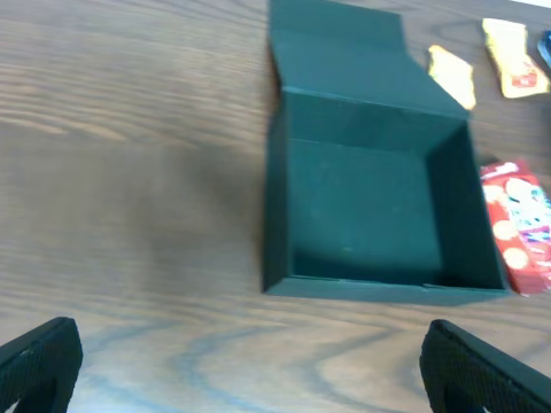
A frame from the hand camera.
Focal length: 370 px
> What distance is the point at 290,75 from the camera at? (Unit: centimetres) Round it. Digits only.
38
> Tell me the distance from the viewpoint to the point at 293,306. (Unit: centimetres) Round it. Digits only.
36
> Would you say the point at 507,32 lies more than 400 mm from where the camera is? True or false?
true
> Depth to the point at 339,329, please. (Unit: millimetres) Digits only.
360
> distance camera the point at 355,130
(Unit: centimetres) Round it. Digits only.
41
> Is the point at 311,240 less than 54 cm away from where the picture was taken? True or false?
true
